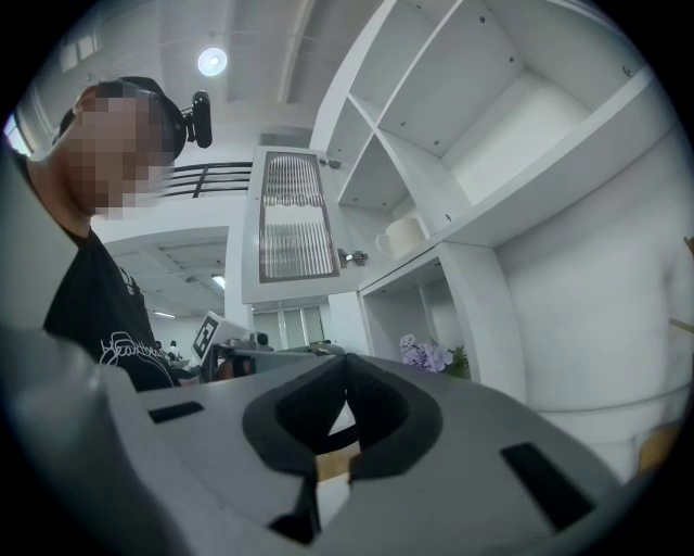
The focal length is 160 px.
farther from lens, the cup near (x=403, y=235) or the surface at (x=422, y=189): cup near (x=403, y=235)
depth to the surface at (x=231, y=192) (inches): 74.3
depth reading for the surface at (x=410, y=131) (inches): 12.4
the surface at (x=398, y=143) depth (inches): 11.8
